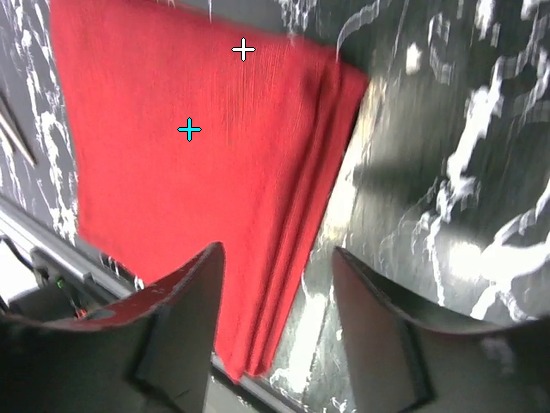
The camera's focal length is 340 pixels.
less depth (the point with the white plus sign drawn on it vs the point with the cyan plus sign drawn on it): point with the white plus sign drawn on it
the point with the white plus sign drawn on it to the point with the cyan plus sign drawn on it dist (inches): 2.7
